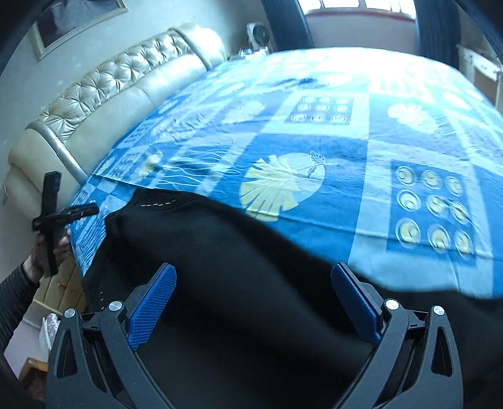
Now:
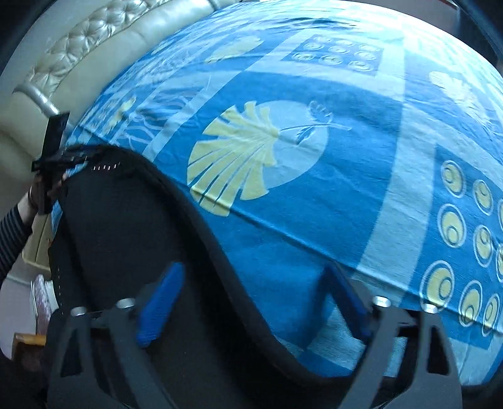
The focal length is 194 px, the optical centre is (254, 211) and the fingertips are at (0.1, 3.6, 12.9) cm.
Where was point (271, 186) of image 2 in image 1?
[299, 201]
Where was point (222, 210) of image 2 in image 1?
[272, 218]
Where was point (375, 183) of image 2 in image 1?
[356, 189]
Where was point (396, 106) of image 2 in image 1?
[364, 143]
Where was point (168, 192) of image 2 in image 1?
[232, 213]
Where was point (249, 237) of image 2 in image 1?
[293, 228]
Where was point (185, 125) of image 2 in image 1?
[227, 172]
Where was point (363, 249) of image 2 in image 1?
[356, 222]
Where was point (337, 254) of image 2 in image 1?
[343, 227]
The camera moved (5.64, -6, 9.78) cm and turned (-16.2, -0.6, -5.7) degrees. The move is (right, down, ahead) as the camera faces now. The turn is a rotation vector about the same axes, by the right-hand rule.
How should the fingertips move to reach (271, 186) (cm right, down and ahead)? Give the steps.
Match in image 1: (299, 201)
Lens distortion: small
With the camera's turn undone = (299, 201) rotated by (16.2, 0.6, 5.7) degrees = (307, 149)
Shift in y = 149 - 186 = -37 px
Pixels from centre = 149 - 211 = -62 px
Depth = (focal length * move down - pixels from centre * move ahead) / shift = (194 * (-6) - (-62) * 9.78) / (-37) = (-1164 - (-606.36)) / (-37) = -557.64 / (-37) = 15.1 cm
Right of the camera = (x - centre x) * depth / focal length = (271 - 254) * 15.1 / 194 = 1.3 cm
Down from the camera = (y - centre y) * depth / focal length = (186 - 211) * 15.1 / 194 = -1.9 cm
Offset = (right, down, depth) - fingertips = (1.3, -1.9, 15.1) - (0.1, 3.6, 12.9) = (1.2, -5.5, 2.2) cm
Between the fingers? no
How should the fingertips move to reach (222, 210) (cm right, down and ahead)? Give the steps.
Match in image 1: (272, 218)
Lens distortion: small
With the camera's turn undone = (272, 218) rotated by (16.2, 0.6, 5.7) degrees = (277, 164)
Shift in x = 277 - 222 = 55 px
Pixels from centre = 277 - 254 = 23 px
Depth = (focal length * move right - pixels from centre * move ahead) / shift = (194 * 5.64 - 23 * 9.78) / 55 = (1094.16 - 224.94) / 55 = 869.22 / 55 = 15.8 cm
Right of the camera = (x - centre x) * depth / focal length = (222 - 254) * 15.8 / 194 = -2.6 cm
Down from the camera = (y - centre y) * depth / focal length = (210 - 211) * 15.8 / 194 = -0.1 cm
Offset = (right, down, depth) - fingertips = (-2.6, -0.1, 15.8) - (0.1, 3.6, 12.9) = (-2.7, -3.7, 2.9) cm
Between the fingers? no
